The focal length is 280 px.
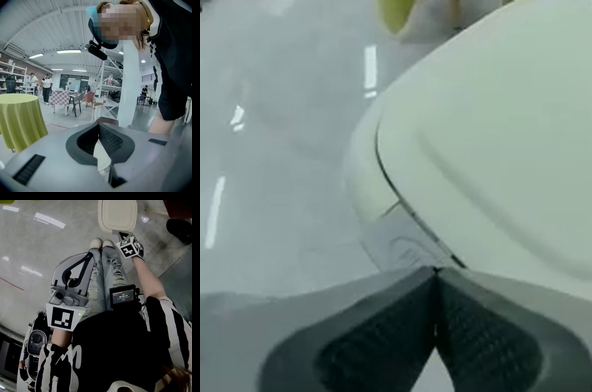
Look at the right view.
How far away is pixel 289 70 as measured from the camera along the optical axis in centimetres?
86.8

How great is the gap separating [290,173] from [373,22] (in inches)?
23.70

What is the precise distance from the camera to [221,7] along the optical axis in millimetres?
1313

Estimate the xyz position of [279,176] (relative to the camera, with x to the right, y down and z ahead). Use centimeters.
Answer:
(-30.2, -4.2, 71.0)

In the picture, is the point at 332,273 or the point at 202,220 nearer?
the point at 332,273

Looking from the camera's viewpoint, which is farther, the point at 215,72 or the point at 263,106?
the point at 215,72

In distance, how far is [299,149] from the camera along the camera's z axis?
0.726 metres

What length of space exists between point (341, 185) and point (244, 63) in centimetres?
74.6

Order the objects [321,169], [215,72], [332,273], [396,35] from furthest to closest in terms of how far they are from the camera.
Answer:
[215,72]
[396,35]
[321,169]
[332,273]

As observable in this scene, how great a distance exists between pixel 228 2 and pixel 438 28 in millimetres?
1438

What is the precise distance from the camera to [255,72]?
3.012 feet

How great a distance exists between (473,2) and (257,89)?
0.818 m

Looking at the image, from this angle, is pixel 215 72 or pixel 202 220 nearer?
pixel 202 220

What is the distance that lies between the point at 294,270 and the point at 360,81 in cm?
52.8

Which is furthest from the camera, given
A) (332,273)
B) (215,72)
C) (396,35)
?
(215,72)

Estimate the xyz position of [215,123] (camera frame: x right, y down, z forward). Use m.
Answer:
(-0.626, -0.219, 0.864)

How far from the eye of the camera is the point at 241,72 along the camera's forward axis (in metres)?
0.944

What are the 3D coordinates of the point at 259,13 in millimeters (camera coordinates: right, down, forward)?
(-709, -849, 1126)

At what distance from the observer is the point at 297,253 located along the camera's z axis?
24.55 inches

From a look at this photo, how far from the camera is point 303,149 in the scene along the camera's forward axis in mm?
723

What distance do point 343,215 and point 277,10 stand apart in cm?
110.7

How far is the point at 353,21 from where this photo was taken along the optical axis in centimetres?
89.7

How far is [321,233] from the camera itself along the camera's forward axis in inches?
24.59
